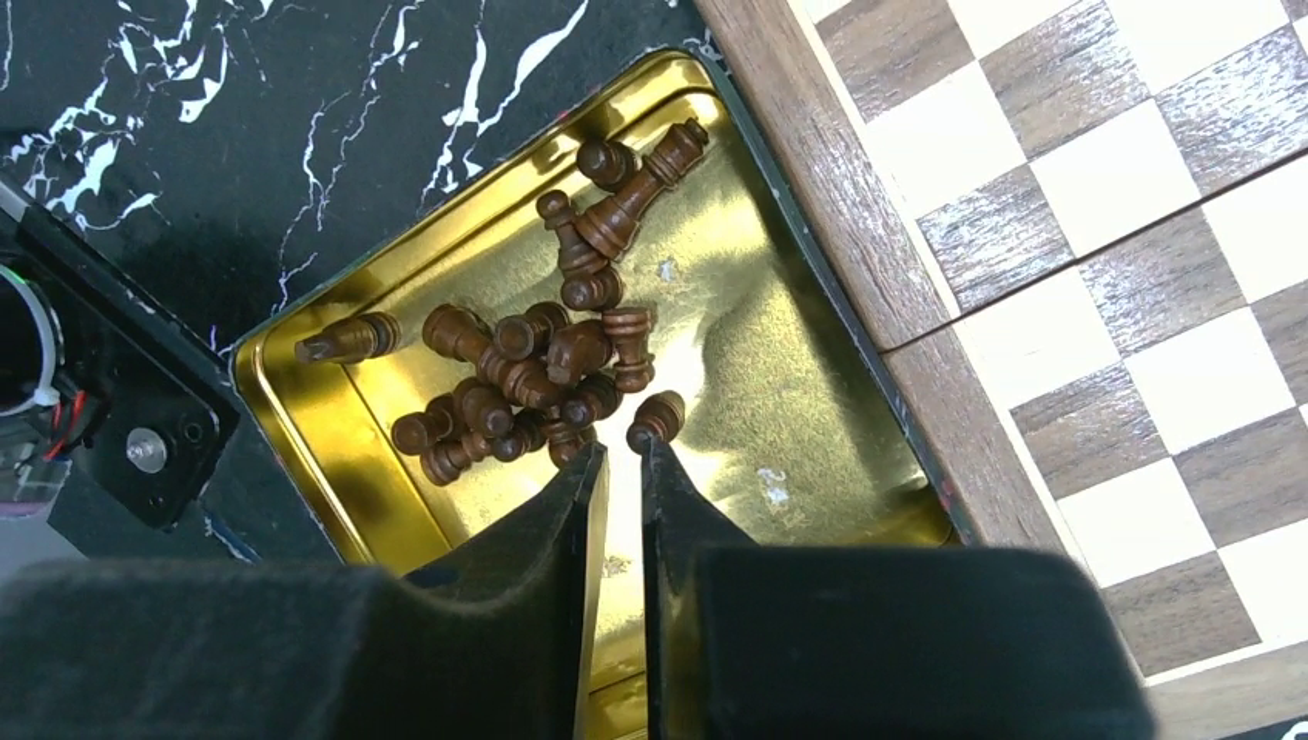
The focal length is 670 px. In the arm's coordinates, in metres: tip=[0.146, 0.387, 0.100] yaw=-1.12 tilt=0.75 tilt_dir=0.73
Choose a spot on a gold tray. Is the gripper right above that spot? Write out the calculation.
Gold tray: at (792, 447)
Where the gripper would land: (687, 393)
Offset right in the picture: about 0.035 m
Offset up in the picture: about -0.017 m
Picture right, in the arm's axes = (cos(yaw), sin(yaw)) = (cos(-1.12), sin(-1.12)) = (0.436, -0.900)
Picture up, in the arm's axes = (-sin(yaw), cos(yaw)) = (0.900, 0.436)
Move = offset right * picture right + offset up * picture up = 0.035 * (0.436, -0.900) + (-0.017) * (0.900, 0.436) = (0.000, -0.039) m
New position = tip + move = (0.146, 0.387) + (0.000, -0.039) = (0.146, 0.348) m
Distance to move = sqrt(0.000^2 + (-0.039)^2) = 0.039 m
Lined up (within 0.02 m)? 0.039 >= 0.02, so no
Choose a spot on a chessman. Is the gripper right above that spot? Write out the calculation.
Chessman: at (560, 366)
Where the gripper would land: (687, 393)
Offset right in the picture: about -0.029 m
Offset up in the picture: about 0.013 m
Picture right, in the arm's axes = (cos(yaw), sin(yaw)) = (cos(-1.12), sin(-1.12)) = (0.436, -0.900)
Picture up, in the arm's axes = (-sin(yaw), cos(yaw)) = (0.900, 0.436)
Move = offset right * picture right + offset up * picture up = -0.029 * (0.436, -0.900) + 0.013 * (0.900, 0.436) = (-0.001, 0.032) m
New position = tip + move = (0.146, 0.387) + (-0.001, 0.032) = (0.145, 0.419) m
Distance to move = sqrt((-0.001)^2 + 0.032^2) = 0.032 m
Lined up (within 0.02 m)? 0.032 >= 0.02, so no
